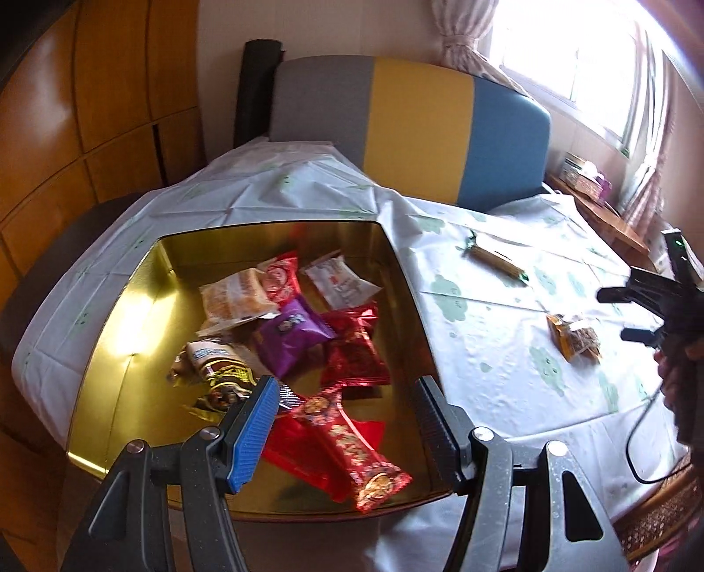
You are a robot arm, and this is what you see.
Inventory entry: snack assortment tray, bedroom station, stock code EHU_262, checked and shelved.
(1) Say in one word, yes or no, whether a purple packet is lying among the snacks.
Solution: Yes
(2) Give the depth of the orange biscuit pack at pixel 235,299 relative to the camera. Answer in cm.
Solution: ~22.5 centimeters.
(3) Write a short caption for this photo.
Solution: Wrapped snacks in a gold tray
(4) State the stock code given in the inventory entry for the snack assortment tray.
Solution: The stock code is EHU_262.
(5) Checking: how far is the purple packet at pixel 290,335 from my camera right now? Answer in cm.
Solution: ~20.3 centimeters.
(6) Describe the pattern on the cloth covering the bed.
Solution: Scattered pale green shapes on white
